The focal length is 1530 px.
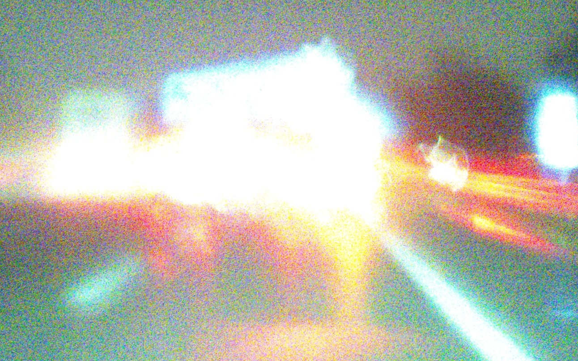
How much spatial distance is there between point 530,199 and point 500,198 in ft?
2.46

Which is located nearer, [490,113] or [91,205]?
[490,113]

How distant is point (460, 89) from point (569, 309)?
20.4 ft

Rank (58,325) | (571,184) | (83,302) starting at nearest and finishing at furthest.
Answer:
(58,325)
(83,302)
(571,184)

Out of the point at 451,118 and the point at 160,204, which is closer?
the point at 451,118

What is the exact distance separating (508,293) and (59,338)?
27.1 metres

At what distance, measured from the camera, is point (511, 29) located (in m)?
39.0

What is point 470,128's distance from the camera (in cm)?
3921

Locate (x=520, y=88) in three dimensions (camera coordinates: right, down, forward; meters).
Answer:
(5.92, -2.35, 39.07)

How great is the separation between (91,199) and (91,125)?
9.17ft

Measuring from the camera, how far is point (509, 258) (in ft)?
128

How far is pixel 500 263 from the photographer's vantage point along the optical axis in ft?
128

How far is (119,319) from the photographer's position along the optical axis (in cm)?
1416

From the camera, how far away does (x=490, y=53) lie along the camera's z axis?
39066mm

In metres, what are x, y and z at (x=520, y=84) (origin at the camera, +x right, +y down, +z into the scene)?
(5.91, -2.45, 38.99)

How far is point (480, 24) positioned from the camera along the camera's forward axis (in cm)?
3895

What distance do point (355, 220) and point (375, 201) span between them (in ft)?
2.07

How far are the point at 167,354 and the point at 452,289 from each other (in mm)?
6253

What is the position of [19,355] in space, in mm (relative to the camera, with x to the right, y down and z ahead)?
(-2032, 1310, 11602)

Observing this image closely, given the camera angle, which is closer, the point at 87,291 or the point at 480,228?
the point at 87,291

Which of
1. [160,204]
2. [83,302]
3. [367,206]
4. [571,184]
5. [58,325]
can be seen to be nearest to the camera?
[58,325]

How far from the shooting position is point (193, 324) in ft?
45.6

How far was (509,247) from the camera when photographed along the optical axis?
38969 mm
